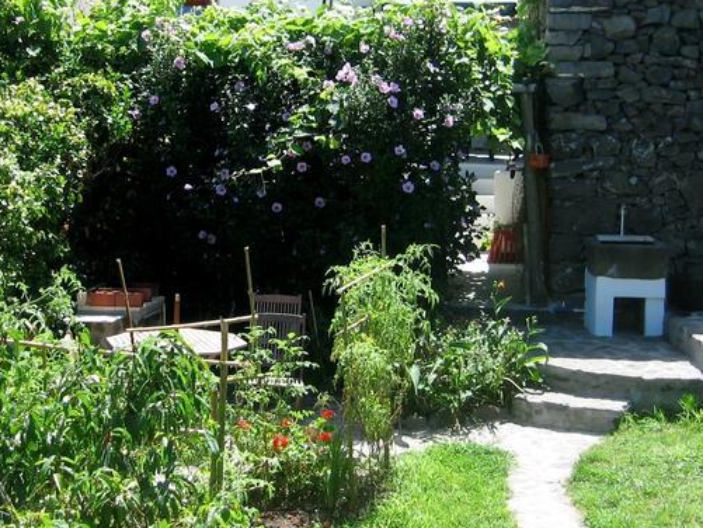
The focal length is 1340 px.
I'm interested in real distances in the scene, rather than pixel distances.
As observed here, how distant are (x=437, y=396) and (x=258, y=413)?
2.20m

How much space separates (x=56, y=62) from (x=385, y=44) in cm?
274

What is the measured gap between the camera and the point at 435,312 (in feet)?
35.9

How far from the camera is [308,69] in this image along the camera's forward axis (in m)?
11.0

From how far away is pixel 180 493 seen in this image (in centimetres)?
441

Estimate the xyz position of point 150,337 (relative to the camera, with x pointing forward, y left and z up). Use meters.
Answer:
(4.62, 0.70, -0.26)

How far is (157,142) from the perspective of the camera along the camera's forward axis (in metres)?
11.2

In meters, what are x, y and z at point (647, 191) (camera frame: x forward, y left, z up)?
(12.08, -2.59, 0.64)

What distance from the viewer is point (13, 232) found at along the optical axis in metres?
8.41

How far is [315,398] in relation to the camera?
384 inches

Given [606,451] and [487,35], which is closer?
[606,451]

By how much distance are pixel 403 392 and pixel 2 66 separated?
180 inches

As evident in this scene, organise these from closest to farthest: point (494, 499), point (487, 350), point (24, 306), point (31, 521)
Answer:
point (31, 521)
point (24, 306)
point (494, 499)
point (487, 350)

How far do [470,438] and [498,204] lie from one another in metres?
5.77

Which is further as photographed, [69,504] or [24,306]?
[24,306]

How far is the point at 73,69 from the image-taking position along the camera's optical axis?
11.0m

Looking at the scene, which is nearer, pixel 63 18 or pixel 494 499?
pixel 494 499

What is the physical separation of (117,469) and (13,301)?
3.50 meters

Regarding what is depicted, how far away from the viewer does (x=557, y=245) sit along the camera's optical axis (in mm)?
12123

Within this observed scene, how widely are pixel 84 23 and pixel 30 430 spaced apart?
7593 mm

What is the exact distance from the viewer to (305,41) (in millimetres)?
11066

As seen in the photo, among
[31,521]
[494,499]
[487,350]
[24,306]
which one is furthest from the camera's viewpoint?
[487,350]

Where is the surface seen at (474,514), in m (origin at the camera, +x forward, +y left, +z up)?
(7.77, -0.69, -1.42)
